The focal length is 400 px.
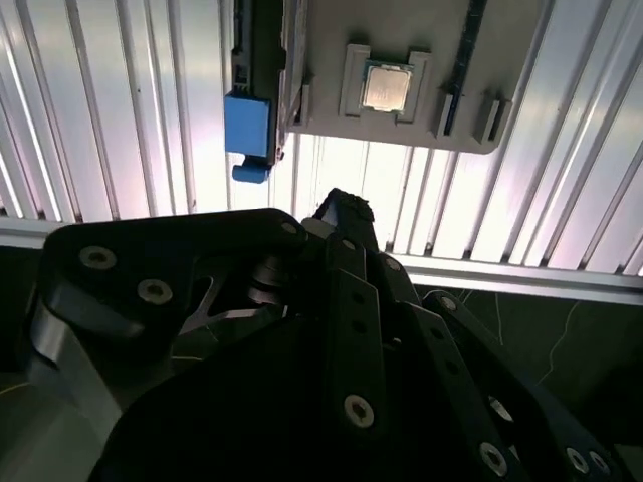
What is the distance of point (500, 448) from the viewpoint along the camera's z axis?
6.8 cm

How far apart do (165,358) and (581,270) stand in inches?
17.68

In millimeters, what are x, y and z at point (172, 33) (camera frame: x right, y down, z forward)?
(-117, -163, 313)

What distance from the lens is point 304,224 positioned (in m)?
0.133

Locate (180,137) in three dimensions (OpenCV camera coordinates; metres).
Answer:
(-0.125, -0.092, 0.358)

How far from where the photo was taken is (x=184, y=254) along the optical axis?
0.084 meters

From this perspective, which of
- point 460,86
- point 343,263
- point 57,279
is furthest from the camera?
point 460,86

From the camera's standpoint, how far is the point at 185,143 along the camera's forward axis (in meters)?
0.360

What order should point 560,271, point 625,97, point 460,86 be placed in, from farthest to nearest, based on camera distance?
point 560,271 > point 625,97 > point 460,86

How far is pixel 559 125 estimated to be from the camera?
33.4 centimetres

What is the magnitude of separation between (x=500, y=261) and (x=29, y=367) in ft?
1.350

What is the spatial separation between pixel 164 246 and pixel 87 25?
323 millimetres

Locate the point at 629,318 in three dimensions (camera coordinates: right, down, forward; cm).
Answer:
(111.7, 28.7, 142.0)

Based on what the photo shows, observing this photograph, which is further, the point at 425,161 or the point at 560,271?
the point at 560,271

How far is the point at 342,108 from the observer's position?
318 millimetres

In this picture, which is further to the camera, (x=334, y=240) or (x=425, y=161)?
(x=425, y=161)

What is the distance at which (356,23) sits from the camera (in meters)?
0.294

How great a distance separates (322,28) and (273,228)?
244 mm

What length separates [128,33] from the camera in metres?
0.315

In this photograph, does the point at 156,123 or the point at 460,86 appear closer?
the point at 460,86

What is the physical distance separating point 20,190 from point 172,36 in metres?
0.228

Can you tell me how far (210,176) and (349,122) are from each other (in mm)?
140

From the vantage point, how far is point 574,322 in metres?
1.461
